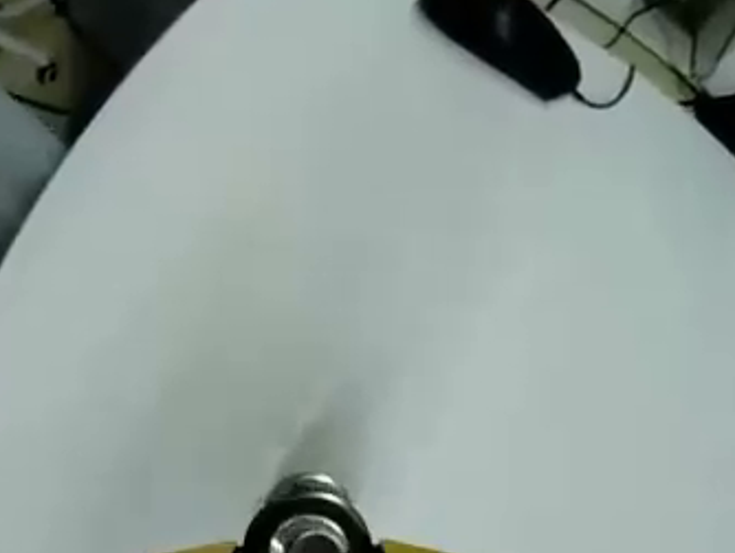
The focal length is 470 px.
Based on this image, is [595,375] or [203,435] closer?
[203,435]

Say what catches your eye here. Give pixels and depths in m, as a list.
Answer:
- washer [309,547]: 0.115 m

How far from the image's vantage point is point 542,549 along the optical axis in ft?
0.627

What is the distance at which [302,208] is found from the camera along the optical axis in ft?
0.712

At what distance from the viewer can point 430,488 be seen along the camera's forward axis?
0.191m

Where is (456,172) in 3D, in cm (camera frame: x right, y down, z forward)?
(4.7, -5.4, 23.8)

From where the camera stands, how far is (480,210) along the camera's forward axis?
23.4cm

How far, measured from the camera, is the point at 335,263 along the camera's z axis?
21.2 centimetres

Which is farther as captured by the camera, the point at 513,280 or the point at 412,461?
the point at 513,280

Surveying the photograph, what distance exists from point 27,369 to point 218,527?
0.117 metres

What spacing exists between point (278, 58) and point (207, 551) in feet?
0.798

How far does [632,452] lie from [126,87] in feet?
1.129

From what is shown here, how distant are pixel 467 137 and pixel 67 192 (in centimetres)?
21.3

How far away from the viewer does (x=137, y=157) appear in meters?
0.211

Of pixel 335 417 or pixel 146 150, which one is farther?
pixel 146 150

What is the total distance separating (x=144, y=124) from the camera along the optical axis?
0.713 feet

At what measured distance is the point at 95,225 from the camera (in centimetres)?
19.7

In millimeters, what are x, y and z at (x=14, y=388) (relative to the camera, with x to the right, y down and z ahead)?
(-164, 48, 168)
